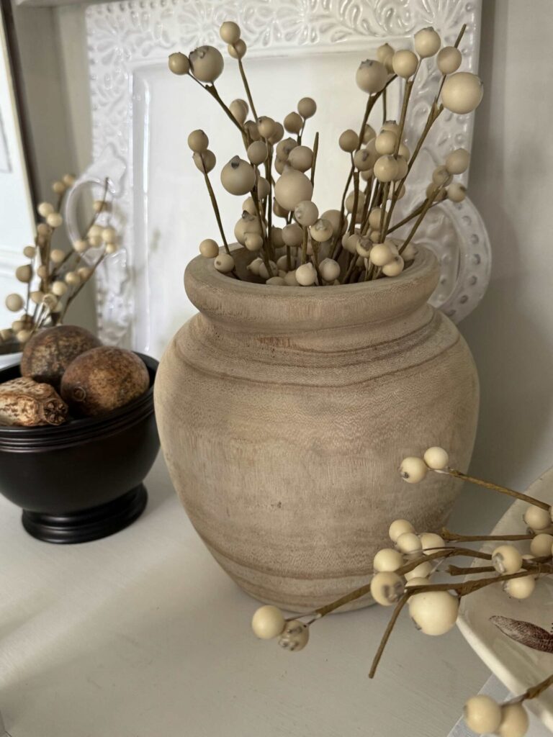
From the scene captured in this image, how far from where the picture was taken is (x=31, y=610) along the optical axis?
434mm

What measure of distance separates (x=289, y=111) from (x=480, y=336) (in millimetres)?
227

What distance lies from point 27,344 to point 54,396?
86 millimetres

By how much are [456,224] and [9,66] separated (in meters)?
0.51

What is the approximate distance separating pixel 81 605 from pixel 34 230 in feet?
1.53

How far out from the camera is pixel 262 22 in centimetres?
52

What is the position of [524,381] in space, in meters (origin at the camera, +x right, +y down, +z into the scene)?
(0.18, 0.01, 0.49)

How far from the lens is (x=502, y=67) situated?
17.4 inches

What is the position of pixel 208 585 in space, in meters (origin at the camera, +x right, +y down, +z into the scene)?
(-0.04, 0.14, 0.45)

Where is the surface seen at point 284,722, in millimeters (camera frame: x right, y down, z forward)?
(4, 178, 341)

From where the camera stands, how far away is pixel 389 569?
0.23 meters

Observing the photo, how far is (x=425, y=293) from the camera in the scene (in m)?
0.35

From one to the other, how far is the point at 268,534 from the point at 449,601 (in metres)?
0.16

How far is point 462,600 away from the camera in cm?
28

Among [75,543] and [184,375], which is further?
[75,543]

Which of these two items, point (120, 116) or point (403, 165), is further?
point (120, 116)

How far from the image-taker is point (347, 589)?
0.37 metres

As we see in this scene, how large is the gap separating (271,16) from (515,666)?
0.47 metres

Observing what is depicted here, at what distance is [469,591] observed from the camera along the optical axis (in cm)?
24

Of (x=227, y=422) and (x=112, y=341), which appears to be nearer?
(x=227, y=422)

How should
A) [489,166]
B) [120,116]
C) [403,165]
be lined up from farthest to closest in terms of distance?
[120,116] → [489,166] → [403,165]

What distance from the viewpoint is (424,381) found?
1.12 ft

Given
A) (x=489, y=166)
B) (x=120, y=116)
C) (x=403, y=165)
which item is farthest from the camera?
(x=120, y=116)
